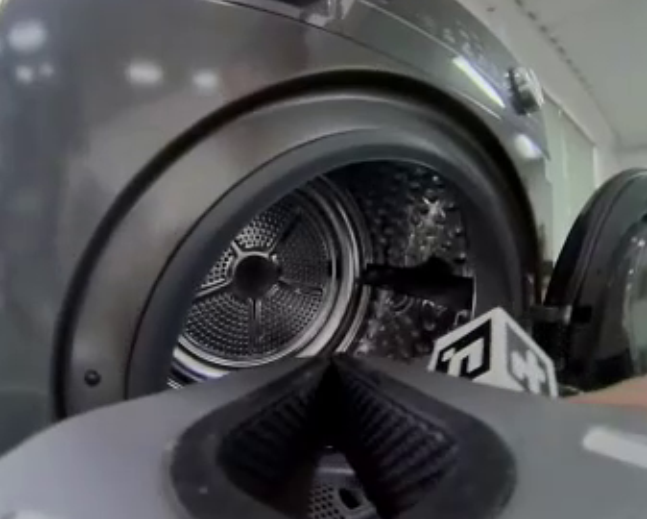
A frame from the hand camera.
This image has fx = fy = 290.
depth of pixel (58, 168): 0.09 m.
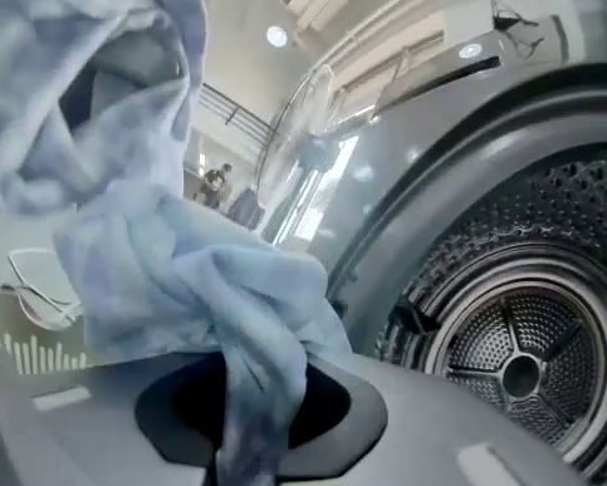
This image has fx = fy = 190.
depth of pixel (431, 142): 0.14 m.
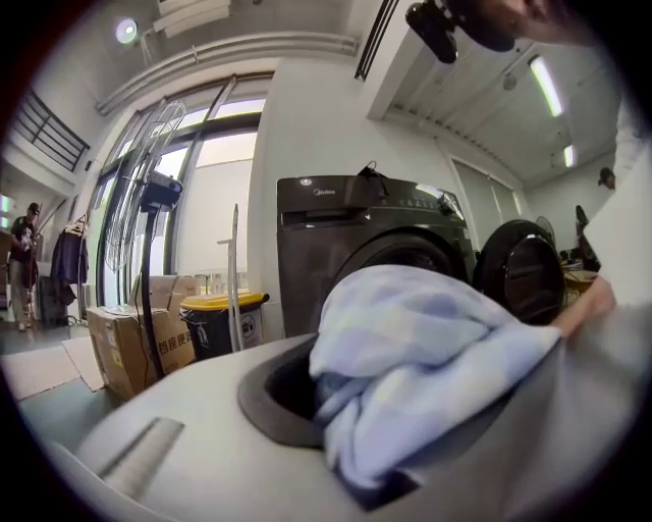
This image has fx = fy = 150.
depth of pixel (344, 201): 0.31 m.
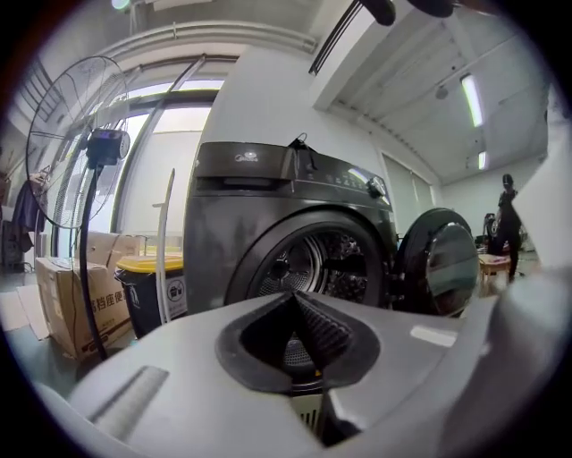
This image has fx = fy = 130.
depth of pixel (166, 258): 0.56 m.
